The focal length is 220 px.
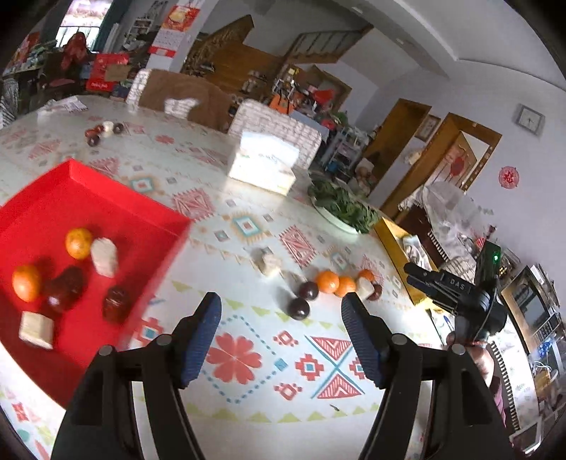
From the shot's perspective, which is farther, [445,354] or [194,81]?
[194,81]

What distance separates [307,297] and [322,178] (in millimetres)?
389

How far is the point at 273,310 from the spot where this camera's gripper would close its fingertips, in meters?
0.130

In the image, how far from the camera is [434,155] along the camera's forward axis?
2.330 metres

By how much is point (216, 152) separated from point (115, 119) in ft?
1.066

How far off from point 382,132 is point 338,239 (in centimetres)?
390.5

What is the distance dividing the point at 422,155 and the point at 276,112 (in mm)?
2562

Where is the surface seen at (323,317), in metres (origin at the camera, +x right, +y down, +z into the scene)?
(0.056, 0.108, 0.278)

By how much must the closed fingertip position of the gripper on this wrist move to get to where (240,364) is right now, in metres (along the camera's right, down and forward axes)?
(-0.039, 0.086, 0.050)

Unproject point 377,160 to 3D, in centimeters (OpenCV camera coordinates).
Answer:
(173.6, -141.6, 348.9)

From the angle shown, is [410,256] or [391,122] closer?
[410,256]

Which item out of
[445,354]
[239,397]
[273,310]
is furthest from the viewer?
[273,310]

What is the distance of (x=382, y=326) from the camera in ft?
0.268

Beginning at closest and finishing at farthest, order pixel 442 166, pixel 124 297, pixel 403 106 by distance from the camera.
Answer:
pixel 124 297 → pixel 442 166 → pixel 403 106

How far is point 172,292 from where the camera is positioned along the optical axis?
0.200 meters

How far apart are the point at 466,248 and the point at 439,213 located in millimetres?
393

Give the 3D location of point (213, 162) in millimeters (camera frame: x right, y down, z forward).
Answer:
(-154, -170, 452)

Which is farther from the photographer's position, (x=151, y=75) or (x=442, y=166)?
(x=442, y=166)

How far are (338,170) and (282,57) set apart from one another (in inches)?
102.56

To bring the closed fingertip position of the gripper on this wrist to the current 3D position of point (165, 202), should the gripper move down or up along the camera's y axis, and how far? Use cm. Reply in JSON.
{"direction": "up", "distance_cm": 8.8}

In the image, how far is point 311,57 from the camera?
11.312 ft

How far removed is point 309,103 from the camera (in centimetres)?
276.3

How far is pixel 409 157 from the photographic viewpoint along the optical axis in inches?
99.68

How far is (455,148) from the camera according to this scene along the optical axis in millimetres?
2182

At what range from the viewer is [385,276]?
0.456 metres

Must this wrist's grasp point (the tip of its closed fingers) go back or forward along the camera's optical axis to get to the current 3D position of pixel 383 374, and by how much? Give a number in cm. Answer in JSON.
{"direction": "back", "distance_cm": 6.9}

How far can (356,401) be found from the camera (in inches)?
7.70
